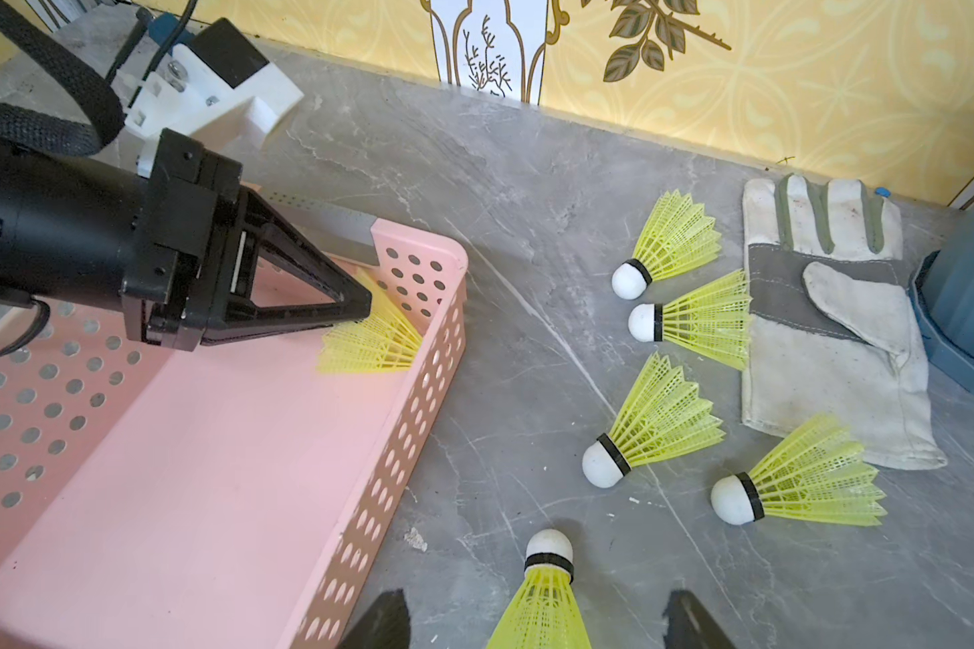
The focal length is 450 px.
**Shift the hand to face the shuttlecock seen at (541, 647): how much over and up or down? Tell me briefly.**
Correction is 5 mm to the right and 129 mm down.

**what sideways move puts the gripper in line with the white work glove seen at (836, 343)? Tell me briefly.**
About 231 mm to the right.

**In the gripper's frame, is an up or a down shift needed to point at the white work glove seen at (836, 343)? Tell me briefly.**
Move the gripper down.

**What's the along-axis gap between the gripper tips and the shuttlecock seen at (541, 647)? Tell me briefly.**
The shuttlecock seen at (541, 647): 77 mm.

